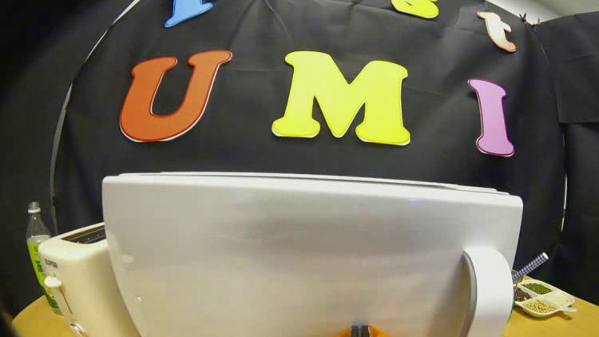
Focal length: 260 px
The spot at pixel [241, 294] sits 13 cm from the camera.
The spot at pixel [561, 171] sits 56 cm from the camera.
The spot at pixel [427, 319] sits 11 cm from the camera.
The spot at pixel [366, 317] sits 12 cm from the camera.
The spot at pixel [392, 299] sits 12 cm from the camera.
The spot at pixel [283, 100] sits 62 cm from the camera.
